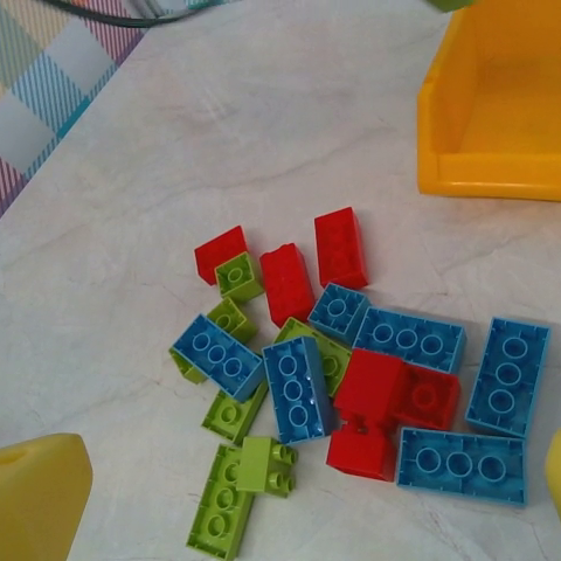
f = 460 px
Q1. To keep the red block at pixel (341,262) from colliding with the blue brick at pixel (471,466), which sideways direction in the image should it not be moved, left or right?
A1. right

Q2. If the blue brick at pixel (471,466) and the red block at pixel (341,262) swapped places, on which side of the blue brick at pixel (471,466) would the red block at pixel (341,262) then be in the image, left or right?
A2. right

